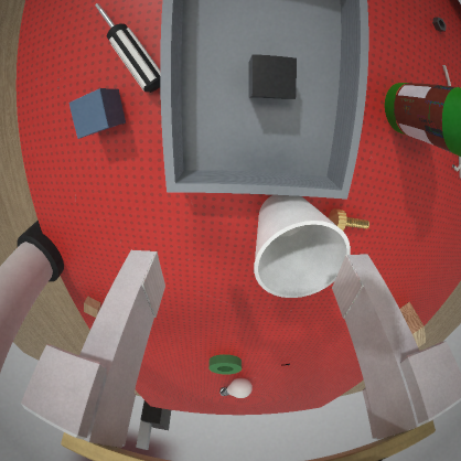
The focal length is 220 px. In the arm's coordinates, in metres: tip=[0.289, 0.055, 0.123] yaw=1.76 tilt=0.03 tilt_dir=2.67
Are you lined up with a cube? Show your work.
Cube: pixel (272, 76)
Spot straight below the gripper: (242, 183)
Gap right in the picture ≈ 0.017 m
Gap up in the picture ≈ 0.095 m
Picture right, in the arm's axes = (cos(yaw), sin(yaw)) = (cos(1.76), sin(1.76)) = (-0.188, 0.982)
Picture up, in the arm's axes = (-sin(yaw), cos(yaw)) = (-0.982, -0.188)
Move = gap right · picture right + gap up · picture up = 0.017 · (-0.188, 0.982) + 0.095 · (-0.982, -0.188) = (-0.096, -0.001) m
Target = tip + move = (0.289, 0.055) + (-0.096, -0.001) = (0.193, 0.054) m
Length of the move = √((-0.096)² + (-0.001)²) = 0.096 m
Lined up (within 0.02 m)? 0.096 ≥ 0.02, so no
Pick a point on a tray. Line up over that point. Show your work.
Tray: pixel (215, 71)
Spot straight below the gripper: (242, 183)
Gap right in the picture ≈ -0.024 m
Gap up in the picture ≈ 0.102 m
Picture right, in the arm's axes = (cos(yaw), sin(yaw)) = (cos(1.76), sin(1.76)) = (-0.188, 0.982)
Picture up, in the arm's axes = (-sin(yaw), cos(yaw)) = (-0.982, -0.188)
Move = gap right · picture right + gap up · picture up = -0.024 · (-0.188, 0.982) + 0.102 · (-0.982, -0.188) = (-0.096, -0.043) m
Target = tip + move = (0.289, 0.055) + (-0.096, -0.043) = (0.193, 0.012) m
Length of the move = √((-0.096)² + (-0.043)²) = 0.105 m
Lined up to begin with (within 0.02 m)? 0.105 ≥ 0.02, so no
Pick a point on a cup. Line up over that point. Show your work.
Cup: pixel (298, 248)
Spot straight below the gripper: (242, 183)
Gap right in the picture ≈ 0.057 m
Gap up in the picture ≈ -0.057 m
Picture right, in the arm's axes = (cos(yaw), sin(yaw)) = (cos(1.76), sin(1.76)) = (-0.188, 0.982)
Picture up, in the arm's axes = (-sin(yaw), cos(yaw)) = (-0.982, -0.188)
Move = gap right · picture right + gap up · picture up = 0.057 · (-0.188, 0.982) + (-0.057) · (-0.982, -0.188) = (0.045, 0.067) m
Target = tip + move = (0.289, 0.055) + (0.045, 0.067) = (0.334, 0.122) m
Length of the move = √(0.045² + 0.067²) = 0.081 m
Lined up to begin with (within 0.02 m)? 0.081 ≥ 0.02, so no
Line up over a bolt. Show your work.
Bolt: pixel (342, 222)
Spot straight below the gripper: (242, 183)
Gap right in the picture ≈ 0.101 m
Gap up in the picture ≈ -0.027 m
Picture right, in the arm's axes = (cos(yaw), sin(yaw)) = (cos(1.76), sin(1.76)) = (-0.188, 0.982)
Picture up, in the arm's axes = (-sin(yaw), cos(yaw)) = (-0.982, -0.188)
Move = gap right · picture right + gap up · picture up = 0.101 · (-0.188, 0.982) + (-0.027) · (-0.982, -0.188) = (0.008, 0.104) m
Target = tip + move = (0.289, 0.055) + (0.008, 0.104) = (0.297, 0.159) m
Length of the move = √(0.008² + 0.104²) = 0.104 m
Lined up to begin with (within 0.02 m)? 0.104 ≥ 0.02, so no
